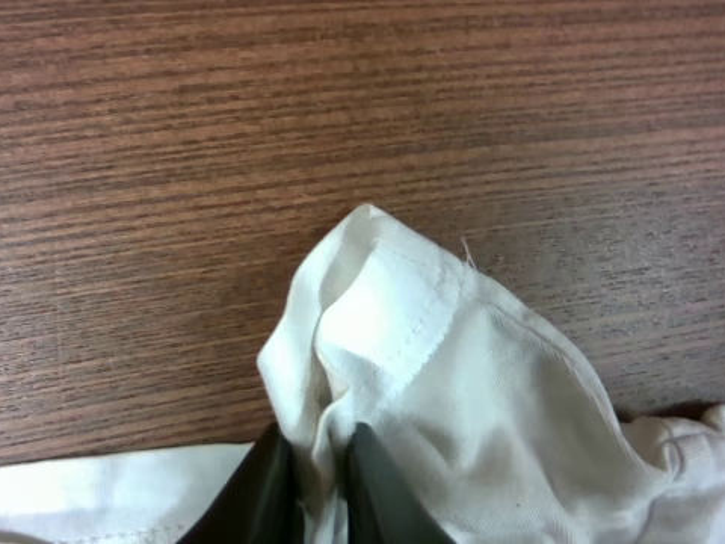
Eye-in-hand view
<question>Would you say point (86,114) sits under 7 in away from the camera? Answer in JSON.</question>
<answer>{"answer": true}</answer>
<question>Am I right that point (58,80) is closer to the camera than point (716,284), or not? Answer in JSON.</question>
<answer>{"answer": true}</answer>
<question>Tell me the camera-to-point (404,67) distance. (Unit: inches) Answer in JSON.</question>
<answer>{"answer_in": 4.2}</answer>
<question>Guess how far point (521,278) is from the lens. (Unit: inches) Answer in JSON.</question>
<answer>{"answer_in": 4.4}</answer>
